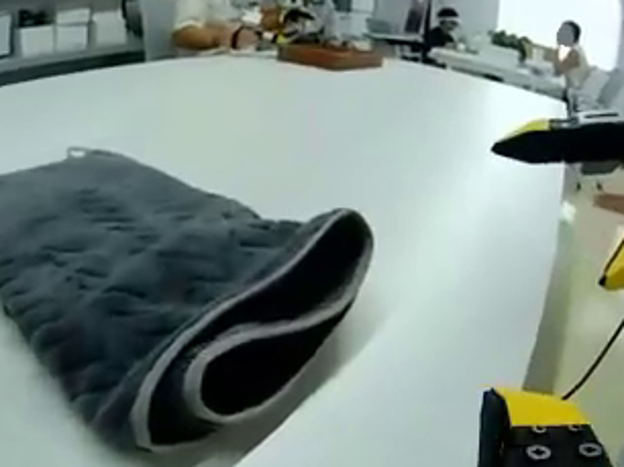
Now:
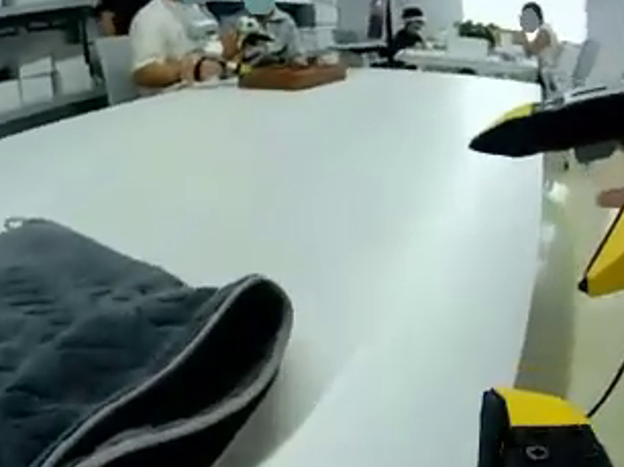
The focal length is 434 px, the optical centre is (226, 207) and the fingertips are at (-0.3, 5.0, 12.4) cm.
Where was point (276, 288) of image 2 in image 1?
[361, 221]
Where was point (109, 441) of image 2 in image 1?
[227, 331]
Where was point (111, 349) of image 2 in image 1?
[206, 262]
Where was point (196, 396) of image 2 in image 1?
[295, 304]
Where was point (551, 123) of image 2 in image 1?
[565, 139]
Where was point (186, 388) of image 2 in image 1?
[285, 296]
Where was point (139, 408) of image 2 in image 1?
[251, 307]
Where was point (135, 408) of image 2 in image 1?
[249, 306]
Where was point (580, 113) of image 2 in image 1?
[591, 133]
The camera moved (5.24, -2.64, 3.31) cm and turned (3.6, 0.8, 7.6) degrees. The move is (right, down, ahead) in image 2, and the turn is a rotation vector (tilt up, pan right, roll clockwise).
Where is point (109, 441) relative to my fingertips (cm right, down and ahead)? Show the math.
Same point in image 1: (227, 331)
Lens distortion: too large to triangulate
Depth by eye ≈ 14.8 cm
Right of the camera ≈ -4.6 cm
Down from the camera ≈ 9.2 cm
Offset = (right, down, depth) - fingertips = (-4.6, 9.2, 14.8) - (-0.3, 5.0, 12.4) = (-4.3, 4.2, 2.4) cm
Would the fingertips close on that exact spot? no
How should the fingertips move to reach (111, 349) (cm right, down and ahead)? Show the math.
Same point in image 1: (206, 262)
Lens distortion: too large to triangulate
Depth by eye ≈ 22.0 cm
Right of the camera ≈ -6.2 cm
Down from the camera ≈ 7.7 cm
Offset = (right, down, depth) - fingertips = (-6.2, 7.7, 22.0) - (-0.3, 5.0, 12.4) = (-5.9, 2.7, 9.6) cm
Would the fingertips close on that exact spot? no
